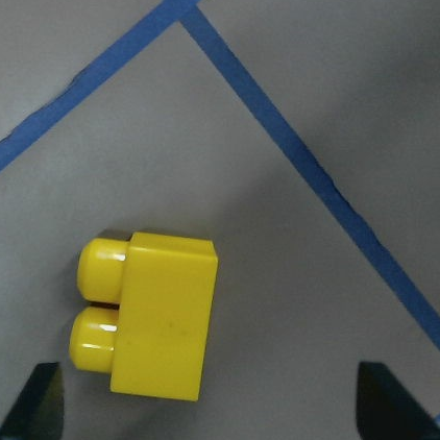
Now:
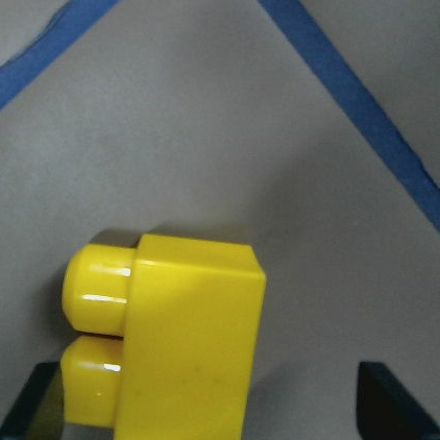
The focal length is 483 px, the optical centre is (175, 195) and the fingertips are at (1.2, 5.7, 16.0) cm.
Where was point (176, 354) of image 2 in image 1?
[155, 315]
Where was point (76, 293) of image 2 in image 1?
[87, 272]
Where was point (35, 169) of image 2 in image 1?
[58, 184]
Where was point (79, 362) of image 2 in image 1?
[87, 324]
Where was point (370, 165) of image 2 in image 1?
[297, 184]
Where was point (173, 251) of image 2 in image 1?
[155, 243]
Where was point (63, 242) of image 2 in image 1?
[76, 238]
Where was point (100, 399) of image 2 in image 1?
[101, 352]
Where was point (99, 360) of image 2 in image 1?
[101, 322]
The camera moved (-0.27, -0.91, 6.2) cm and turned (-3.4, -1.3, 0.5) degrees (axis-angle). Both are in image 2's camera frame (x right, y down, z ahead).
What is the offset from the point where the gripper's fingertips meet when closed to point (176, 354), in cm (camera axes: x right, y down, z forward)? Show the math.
Match in image 1: (155, 315)
Lens distortion: small
Corrected for the turn = (155, 315) rotated by (3.4, 1.3, -0.5) degrees = (167, 285)
Disparity in y = 285 - 354 = -69 px
Pixels from centre = 285 - 195 = 90 px
Depth = (focal length × move down - pixels from centre × move ahead) / disparity = (483 × (-0.91) - 90 × 6.2) / (-69) = (-439.53 - 558) / (-69) = -997.53 / (-69) = 14.5 cm
Right of the camera = (x - centre x) × depth / focal length = (176 - 175) × 14.5 / 483 = 0.0 cm
Down from the camera = (y - centre y) × depth / focal length = (354 - 195) × 14.5 / 483 = 4.8 cm
Offset = (right, down, depth) - fingertips = (0.0, 4.8, 14.5) - (1.2, 5.7, 16.0) = (-1.2, -0.9, -1.5) cm
Would the fingertips close on that exact spot? maybe
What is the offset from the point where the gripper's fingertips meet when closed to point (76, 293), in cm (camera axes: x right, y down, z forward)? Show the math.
Match in image 1: (87, 272)
Lens distortion: small
Corrected for the turn = (87, 272) rotated by (3.4, 1.3, -0.5) degrees = (99, 243)
Disparity in y = 243 - 293 = -50 px
Pixels from centre = 243 - 195 = 48 px
Depth = (focal length × move down - pixels from centre × move ahead) / disparity = (483 × (-0.91) - 48 × 6.2) / (-50) = (-439.53 - 297.6) / (-50) = -737.13 / (-50) = 14.7 cm
Right of the camera = (x - centre x) × depth / focal length = (76 - 175) × 14.7 / 483 = -3.0 cm
Down from the camera = (y - centre y) × depth / focal length = (293 - 195) × 14.7 / 483 = 3.0 cm
Offset = (right, down, depth) - fingertips = (-3.0, 3.0, 14.7) - (1.2, 5.7, 16.0) = (-4.2, -2.7, -1.3) cm
Would the fingertips close on that exact spot? no
